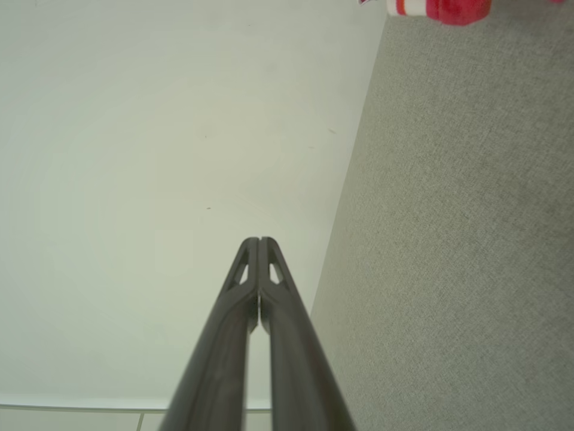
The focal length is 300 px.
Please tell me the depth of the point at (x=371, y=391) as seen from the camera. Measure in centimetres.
The point at (x=371, y=391) sits about 29.8 centimetres away.
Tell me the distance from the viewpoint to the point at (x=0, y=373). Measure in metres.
Close to 0.744 metres.
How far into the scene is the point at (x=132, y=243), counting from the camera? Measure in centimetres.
62.4 centimetres or so.
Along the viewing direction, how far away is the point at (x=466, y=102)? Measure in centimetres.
I'd say 18.8 centimetres.
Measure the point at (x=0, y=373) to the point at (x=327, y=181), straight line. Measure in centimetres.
Best guess: 104.1 centimetres.
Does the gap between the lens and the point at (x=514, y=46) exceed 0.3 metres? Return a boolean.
false
